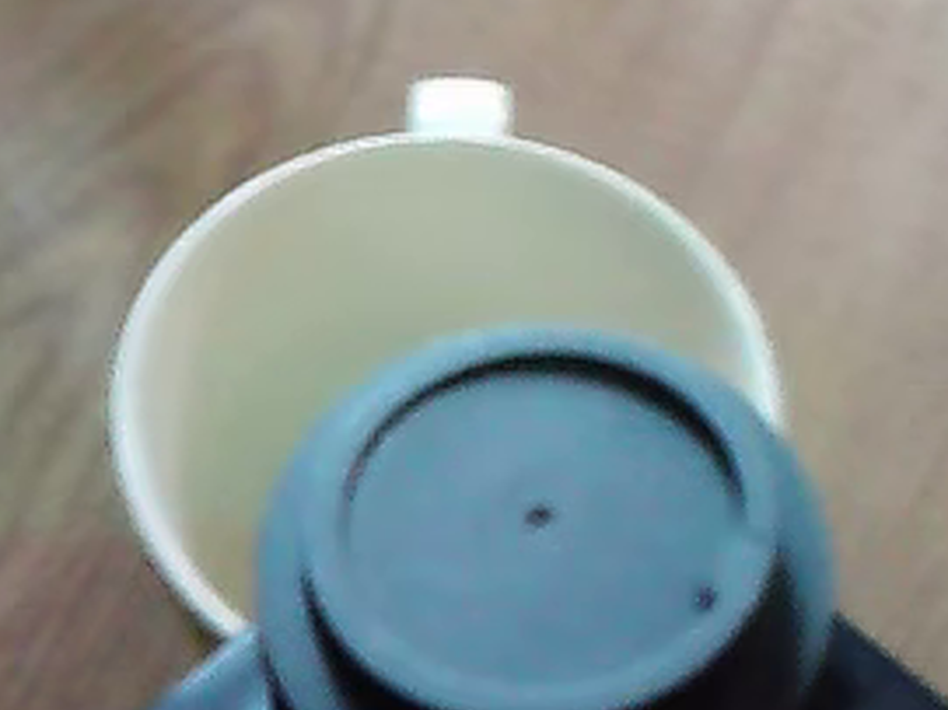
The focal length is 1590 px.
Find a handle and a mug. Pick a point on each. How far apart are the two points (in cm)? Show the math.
Handle: at (474, 110), depth ≈ 24.5 cm
Mug: at (372, 250), depth ≈ 23.2 cm
Gap in the image plane ≈ 2.6 cm
Depth gap = 24.5 - 23.2 = 1.3 cm
Total distance = √(gap in the image plane² + depth gap²) = √(2.6² + 1.3²) = 2.9 cm
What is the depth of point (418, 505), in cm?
9.0
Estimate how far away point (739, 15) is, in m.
0.35
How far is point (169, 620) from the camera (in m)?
0.26
